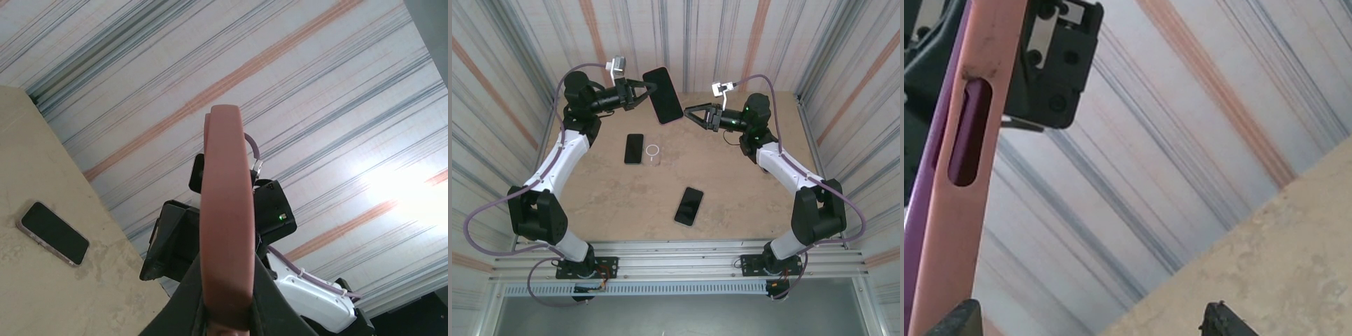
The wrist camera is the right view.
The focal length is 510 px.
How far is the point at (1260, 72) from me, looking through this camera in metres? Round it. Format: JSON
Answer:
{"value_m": 0.76}
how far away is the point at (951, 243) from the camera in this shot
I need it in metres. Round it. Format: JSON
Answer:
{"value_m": 0.10}
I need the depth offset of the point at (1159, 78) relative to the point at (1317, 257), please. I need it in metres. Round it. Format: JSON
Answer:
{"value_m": 0.14}
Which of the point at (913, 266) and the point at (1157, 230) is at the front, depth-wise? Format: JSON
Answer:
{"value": "point at (913, 266)"}
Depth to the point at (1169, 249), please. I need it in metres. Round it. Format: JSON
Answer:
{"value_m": 0.82}
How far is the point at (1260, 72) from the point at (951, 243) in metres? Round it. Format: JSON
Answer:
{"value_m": 0.72}
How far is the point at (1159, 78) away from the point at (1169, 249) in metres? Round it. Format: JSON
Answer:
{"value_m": 0.28}
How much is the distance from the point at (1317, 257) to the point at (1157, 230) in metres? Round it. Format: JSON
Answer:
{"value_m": 0.27}
